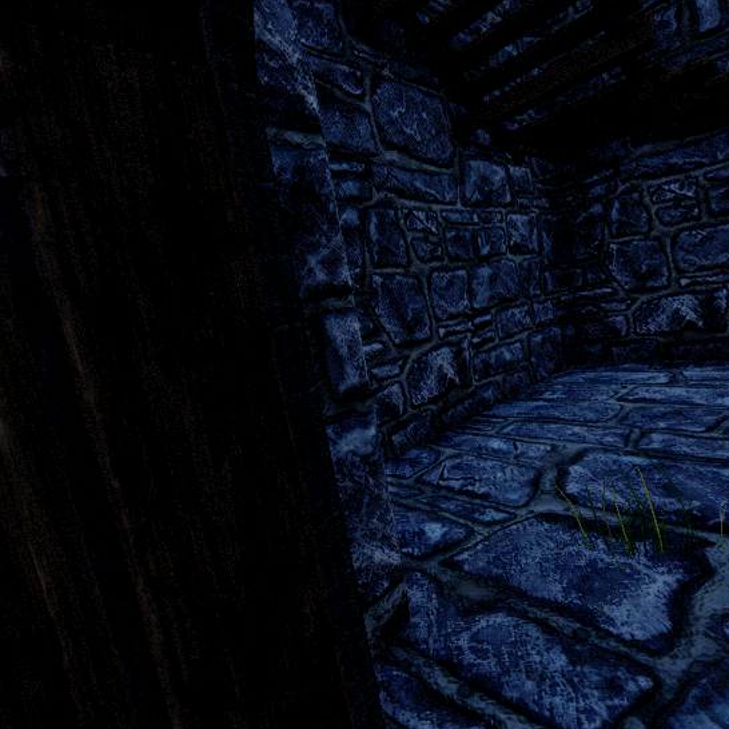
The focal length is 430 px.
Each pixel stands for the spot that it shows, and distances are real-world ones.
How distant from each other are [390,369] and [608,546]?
7.90 ft

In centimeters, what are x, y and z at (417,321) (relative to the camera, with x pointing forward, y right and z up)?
(446, 57, 46)

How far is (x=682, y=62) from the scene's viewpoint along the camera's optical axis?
512cm

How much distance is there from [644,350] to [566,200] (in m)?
2.55

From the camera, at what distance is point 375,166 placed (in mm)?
4125

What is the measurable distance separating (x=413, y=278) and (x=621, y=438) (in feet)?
8.09

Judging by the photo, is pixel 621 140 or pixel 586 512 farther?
pixel 621 140

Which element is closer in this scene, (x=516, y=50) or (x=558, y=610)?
(x=558, y=610)

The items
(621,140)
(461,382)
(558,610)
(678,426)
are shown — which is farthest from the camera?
(621,140)

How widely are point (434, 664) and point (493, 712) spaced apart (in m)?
0.31

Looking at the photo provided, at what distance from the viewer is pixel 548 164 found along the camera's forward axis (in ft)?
20.8

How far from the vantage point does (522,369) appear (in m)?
5.83

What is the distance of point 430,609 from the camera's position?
6.94ft

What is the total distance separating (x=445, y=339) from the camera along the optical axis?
4758 millimetres

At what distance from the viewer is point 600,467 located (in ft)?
10.5

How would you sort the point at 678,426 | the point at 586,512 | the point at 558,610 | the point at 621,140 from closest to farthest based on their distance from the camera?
the point at 558,610 → the point at 586,512 → the point at 678,426 → the point at 621,140

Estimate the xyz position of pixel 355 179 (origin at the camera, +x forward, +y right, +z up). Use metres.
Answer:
(3.96, -0.07, 1.72)

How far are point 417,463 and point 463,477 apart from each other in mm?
579

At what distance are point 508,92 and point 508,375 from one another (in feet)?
10.7

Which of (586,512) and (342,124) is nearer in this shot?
(586,512)

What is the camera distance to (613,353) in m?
6.49

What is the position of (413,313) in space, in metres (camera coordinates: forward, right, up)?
(4.43, 0.52, 0.54)

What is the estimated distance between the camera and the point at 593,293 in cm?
651
